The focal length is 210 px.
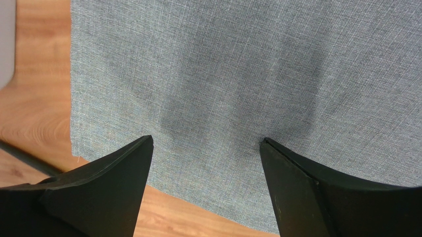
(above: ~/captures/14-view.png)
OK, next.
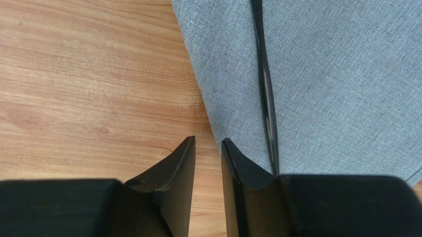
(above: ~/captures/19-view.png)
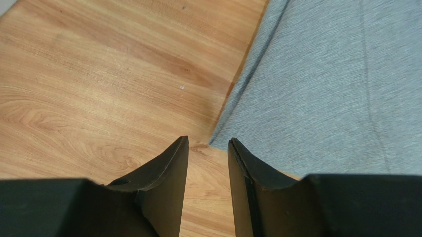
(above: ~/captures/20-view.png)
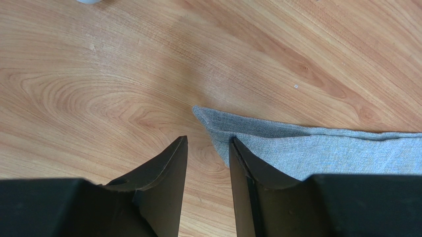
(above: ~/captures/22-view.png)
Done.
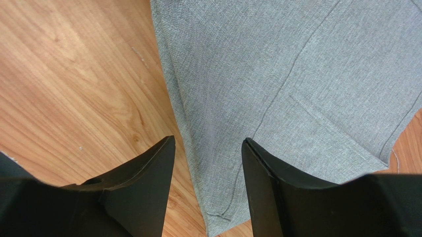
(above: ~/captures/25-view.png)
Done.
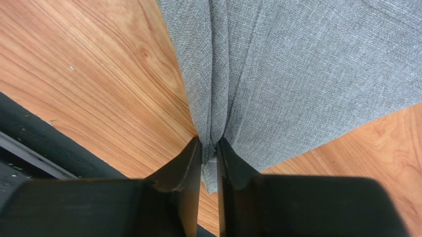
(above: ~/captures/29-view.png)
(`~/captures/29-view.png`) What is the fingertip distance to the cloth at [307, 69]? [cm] 8.2 centimetres
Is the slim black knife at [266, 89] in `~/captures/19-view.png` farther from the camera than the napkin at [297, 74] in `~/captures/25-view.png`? no
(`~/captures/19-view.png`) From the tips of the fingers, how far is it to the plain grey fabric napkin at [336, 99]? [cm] 11.3 centimetres
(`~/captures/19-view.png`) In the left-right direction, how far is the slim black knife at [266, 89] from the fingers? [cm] 4.4 centimetres right
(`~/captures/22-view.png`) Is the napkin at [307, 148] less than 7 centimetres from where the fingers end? no
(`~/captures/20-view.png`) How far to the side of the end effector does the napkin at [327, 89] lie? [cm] 11.6 centimetres right
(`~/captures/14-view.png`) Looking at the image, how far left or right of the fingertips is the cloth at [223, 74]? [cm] 1.0 centimetres right
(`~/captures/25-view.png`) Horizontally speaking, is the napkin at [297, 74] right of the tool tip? yes
